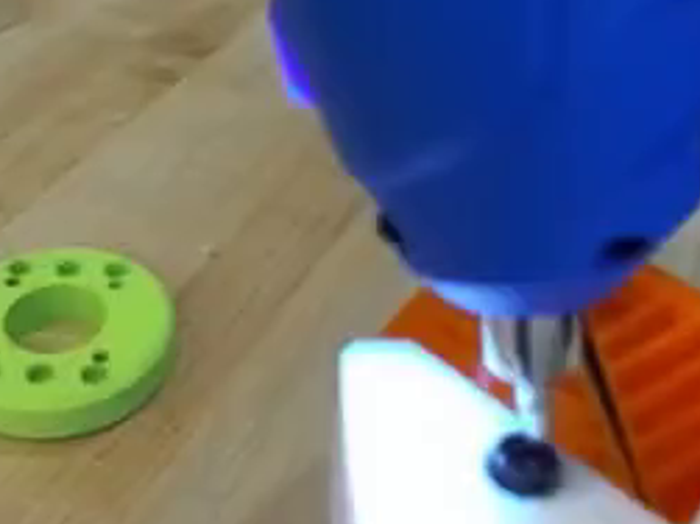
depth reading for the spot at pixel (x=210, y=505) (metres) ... 0.342
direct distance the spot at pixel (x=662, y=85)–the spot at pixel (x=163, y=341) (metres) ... 0.302
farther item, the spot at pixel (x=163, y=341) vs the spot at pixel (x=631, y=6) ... spot at pixel (x=163, y=341)
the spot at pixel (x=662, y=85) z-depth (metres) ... 0.090
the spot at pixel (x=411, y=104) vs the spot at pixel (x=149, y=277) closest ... spot at pixel (x=411, y=104)
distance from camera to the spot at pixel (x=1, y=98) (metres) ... 0.530
